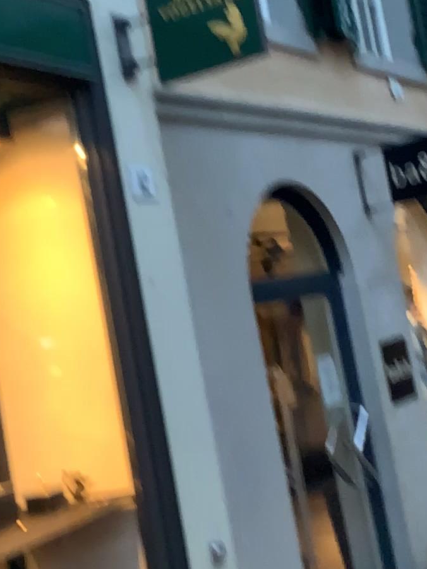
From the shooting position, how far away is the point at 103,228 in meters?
4.45

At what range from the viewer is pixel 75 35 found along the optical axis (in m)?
4.35

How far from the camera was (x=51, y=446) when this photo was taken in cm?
456

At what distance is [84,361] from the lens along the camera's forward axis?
4.51 m

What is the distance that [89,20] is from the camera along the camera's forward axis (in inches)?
175

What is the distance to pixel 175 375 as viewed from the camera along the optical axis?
459 centimetres

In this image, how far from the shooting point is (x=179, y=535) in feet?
14.5

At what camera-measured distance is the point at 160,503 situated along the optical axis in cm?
440

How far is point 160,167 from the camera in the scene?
4788 mm
